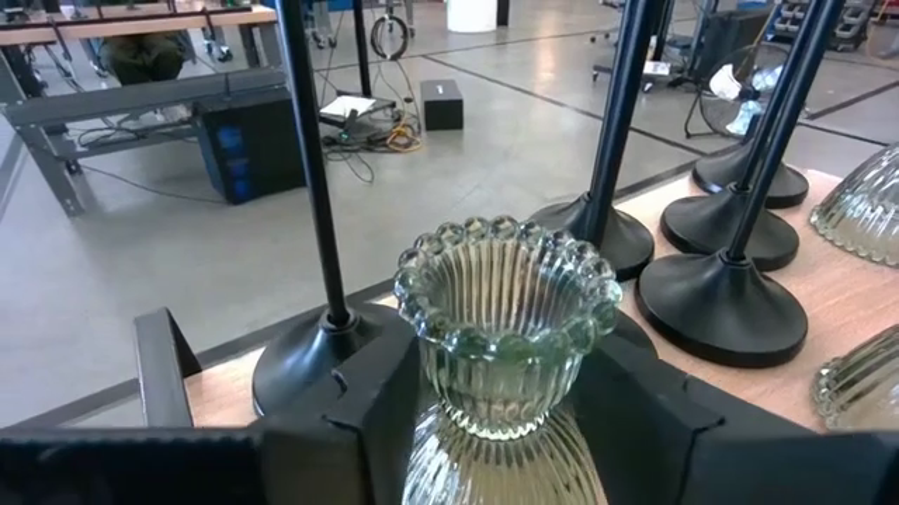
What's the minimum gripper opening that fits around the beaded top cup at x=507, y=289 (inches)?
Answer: 1.7 in.
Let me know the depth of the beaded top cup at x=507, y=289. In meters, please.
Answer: 0.116 m.
